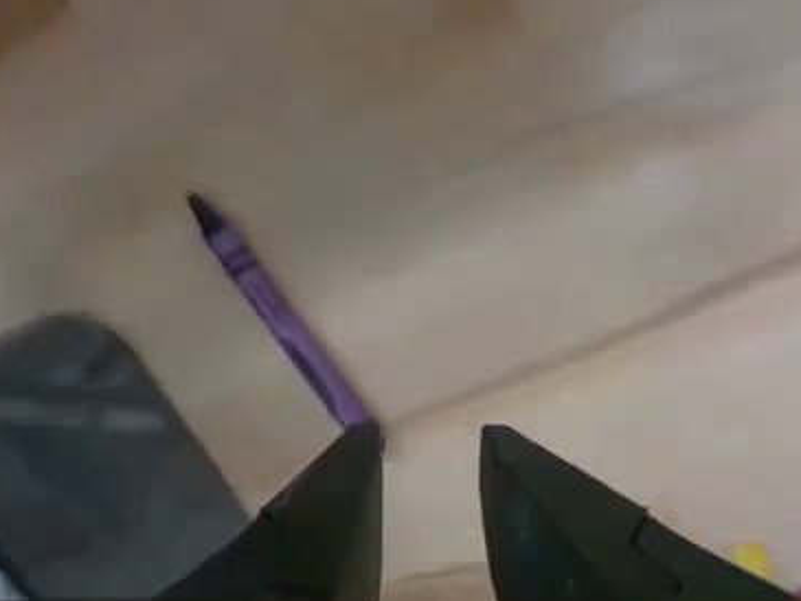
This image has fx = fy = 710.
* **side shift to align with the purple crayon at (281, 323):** 3.5cm left.
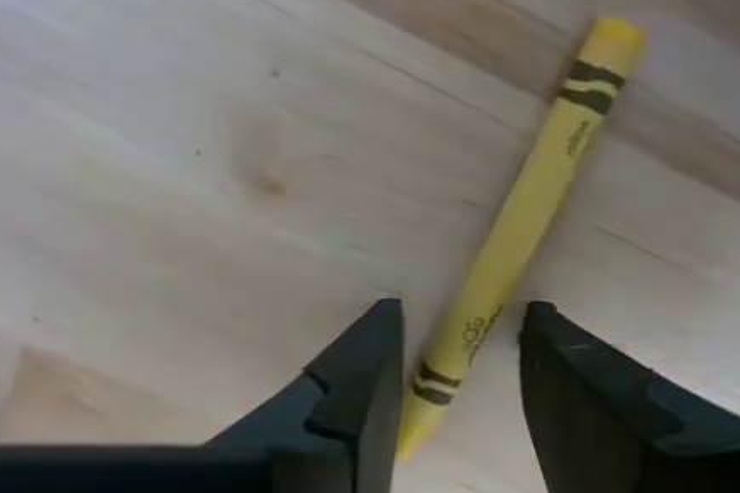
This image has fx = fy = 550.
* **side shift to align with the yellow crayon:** 1.0cm right.
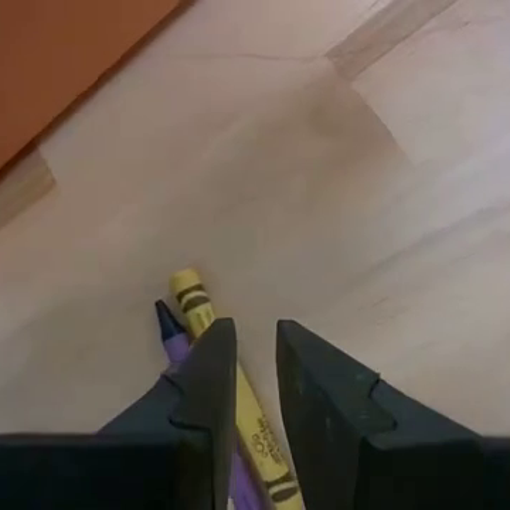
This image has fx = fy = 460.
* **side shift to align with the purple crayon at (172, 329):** 2.3cm left.
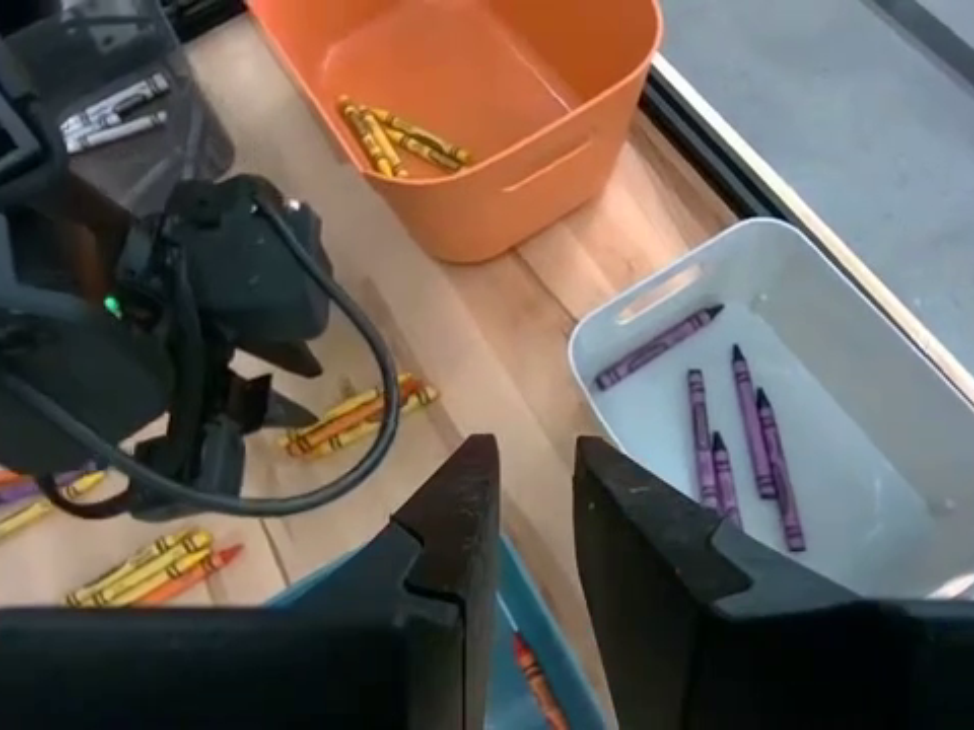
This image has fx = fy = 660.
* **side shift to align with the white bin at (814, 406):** 17.7cm right.
